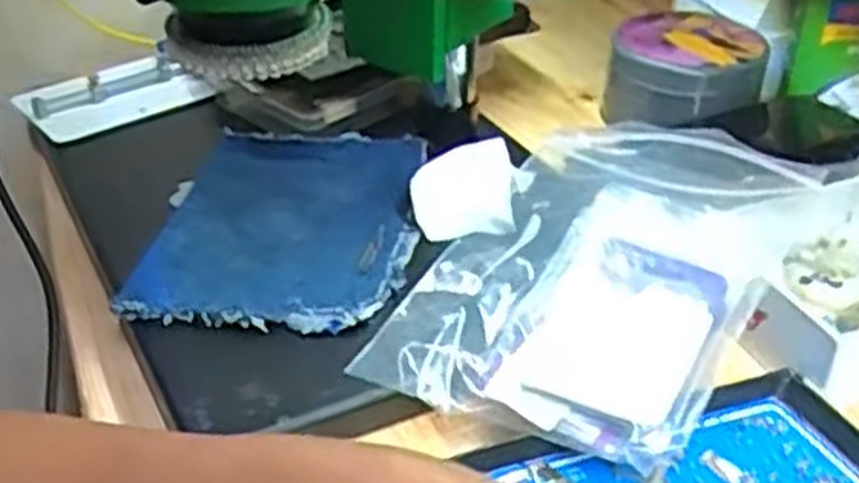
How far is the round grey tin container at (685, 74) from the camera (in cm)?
64.4
